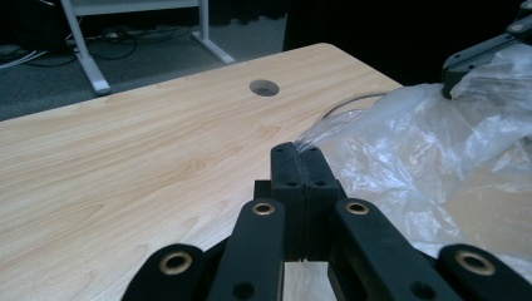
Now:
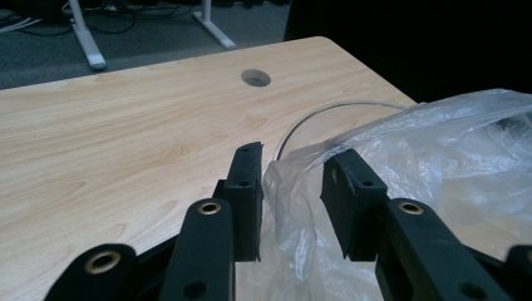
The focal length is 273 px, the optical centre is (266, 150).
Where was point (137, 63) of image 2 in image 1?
[140, 85]
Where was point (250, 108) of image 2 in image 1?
[262, 118]
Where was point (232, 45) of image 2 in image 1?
[232, 61]
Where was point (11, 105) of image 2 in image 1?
[25, 133]
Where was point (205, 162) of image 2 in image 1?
[222, 175]
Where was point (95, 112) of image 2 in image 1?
[108, 133]
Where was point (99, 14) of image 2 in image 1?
[101, 42]
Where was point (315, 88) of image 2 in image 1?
[324, 93]
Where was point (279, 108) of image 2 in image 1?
[291, 116]
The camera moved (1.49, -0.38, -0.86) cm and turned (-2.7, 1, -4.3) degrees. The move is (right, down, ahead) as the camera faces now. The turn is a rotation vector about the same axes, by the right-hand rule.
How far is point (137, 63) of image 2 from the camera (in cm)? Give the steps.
In image 1: (140, 85)
Lens distortion: small
With the camera's turn undone = (140, 85) rotated by (2.7, -1, 4.3) degrees = (138, 61)
Shift in y = 61 - 63 = -2 px, too small to triangulate
Depth ≈ 144.5 cm
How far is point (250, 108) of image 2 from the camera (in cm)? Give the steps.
In image 1: (262, 118)
Lens distortion: small
With the camera's turn undone = (262, 118) rotated by (2.7, -1, 4.3) degrees = (260, 104)
Shift in x = 260 - 250 = 10 px
Pixels from centre = 260 - 266 = -6 px
Depth = (focal length · move right - pixels from centre · move ahead) / shift = (273 · 1.49 - (-6) · (-0.86)) / 10 = (406.77 - 5.16) / 10 = 401.61 / 10 = 40.2 cm
